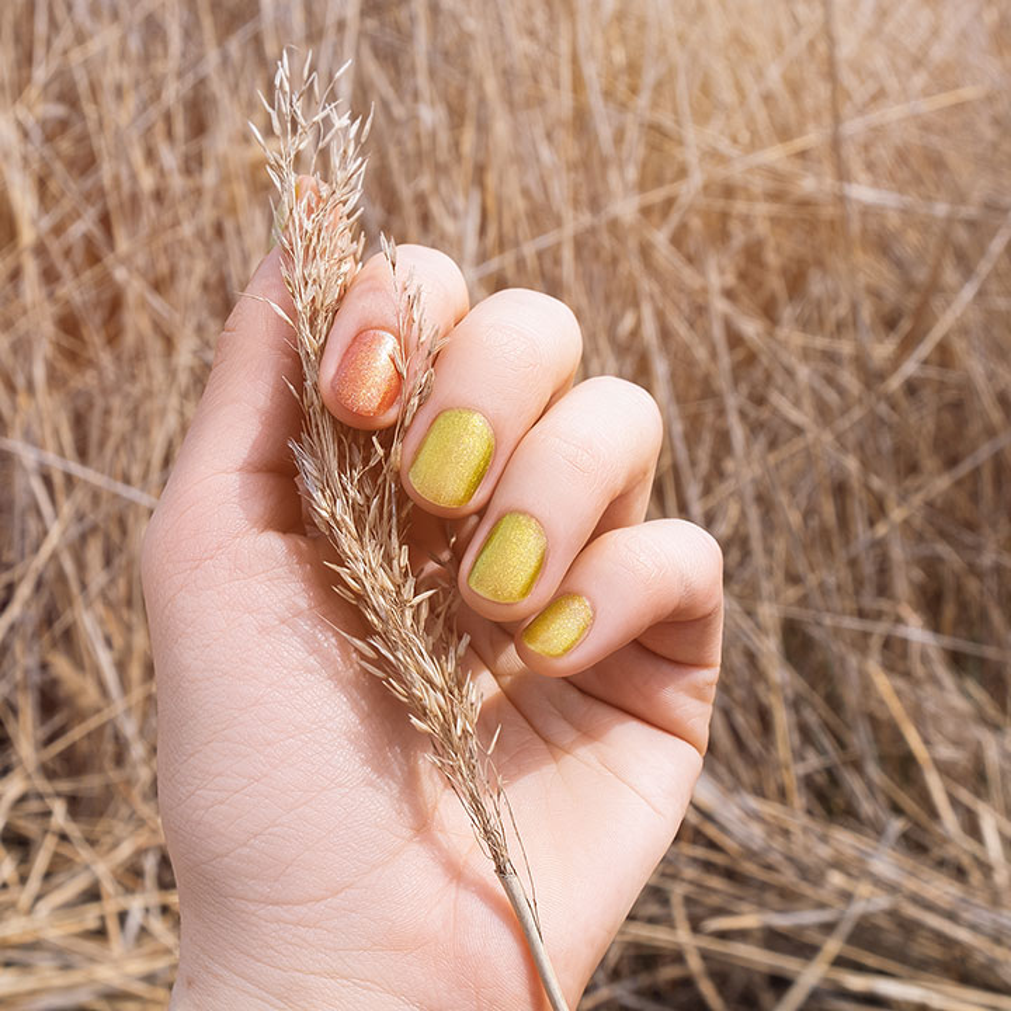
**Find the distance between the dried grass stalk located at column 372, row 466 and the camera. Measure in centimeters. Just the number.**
24.6

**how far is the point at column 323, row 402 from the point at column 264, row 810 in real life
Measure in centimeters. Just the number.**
6.4

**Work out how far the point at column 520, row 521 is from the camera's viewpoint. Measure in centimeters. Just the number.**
23.9

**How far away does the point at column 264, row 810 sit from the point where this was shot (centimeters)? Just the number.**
25.0

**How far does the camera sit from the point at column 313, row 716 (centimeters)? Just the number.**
25.1

